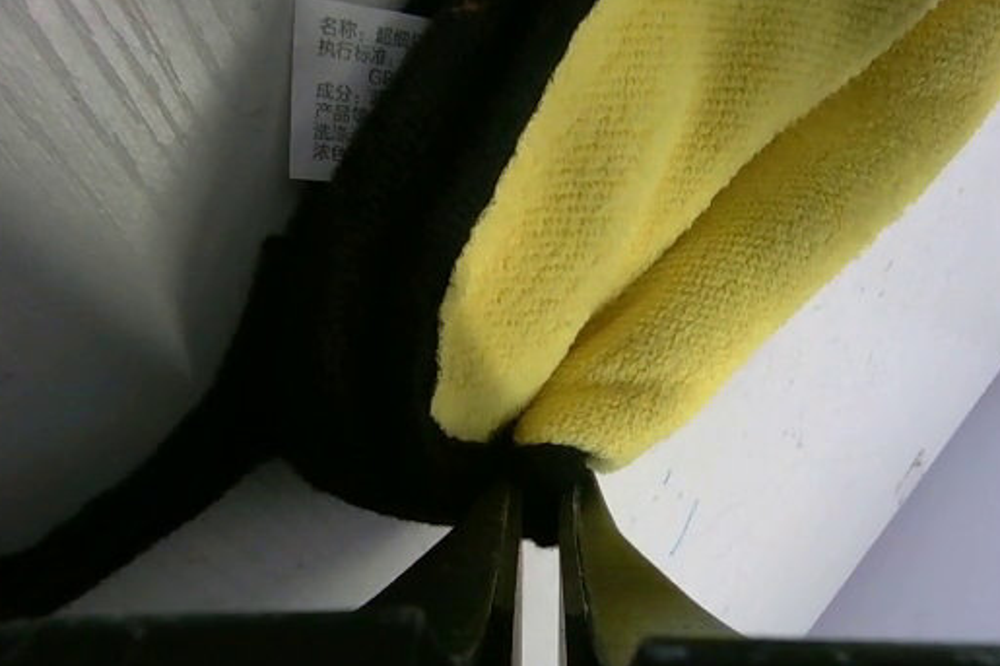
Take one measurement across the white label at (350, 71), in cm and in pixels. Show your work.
Actual size ≈ 2.0 cm
Edge pixels: (331, 177), (363, 5)
Apparent size = sqrt((363 - 331)^2 + (177 - 5)^2) = 175 px
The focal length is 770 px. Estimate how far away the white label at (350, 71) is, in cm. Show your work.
Depth = focal length * actual size / apparent size = 770 * 2.0 / 175 = 8.8 cm
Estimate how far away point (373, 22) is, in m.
0.09
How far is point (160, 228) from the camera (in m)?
0.08
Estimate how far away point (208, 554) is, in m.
0.11
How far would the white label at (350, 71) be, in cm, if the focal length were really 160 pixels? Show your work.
Depth = focal length * actual size / apparent size = 160 * 2.0 / 175 = 1.8 cm
